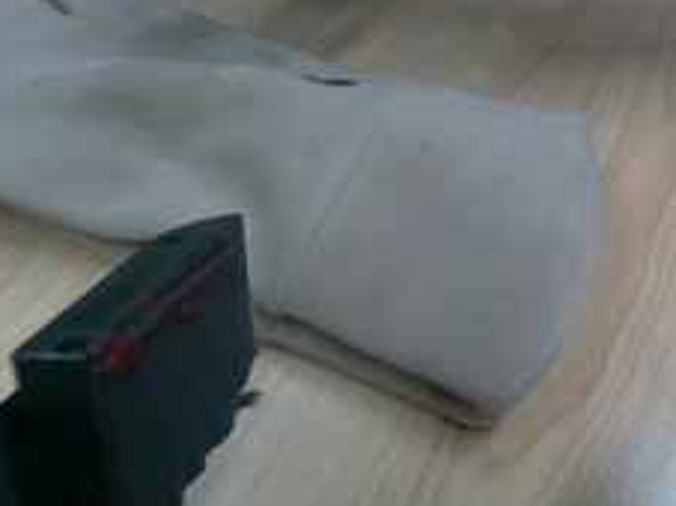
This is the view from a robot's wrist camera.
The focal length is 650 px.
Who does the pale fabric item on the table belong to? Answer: The photo doesn't show who owns it, so I can't tell.
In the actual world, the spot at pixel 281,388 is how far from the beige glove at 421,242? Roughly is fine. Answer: ~5 cm
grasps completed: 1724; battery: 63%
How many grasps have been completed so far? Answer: So far, 1724 grasps have been completed.
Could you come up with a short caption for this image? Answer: Pale fabric item on a wooden surface
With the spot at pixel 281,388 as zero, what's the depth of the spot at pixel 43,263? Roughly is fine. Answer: ~3 cm
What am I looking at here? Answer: A greyish-beige fabric item, which looks like a glove, lies on a light wood-grain surface, with a dark gripper finger marked with red in the lower left.
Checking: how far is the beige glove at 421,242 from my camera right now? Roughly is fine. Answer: ~14 cm
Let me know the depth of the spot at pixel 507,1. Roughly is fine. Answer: ~24 cm
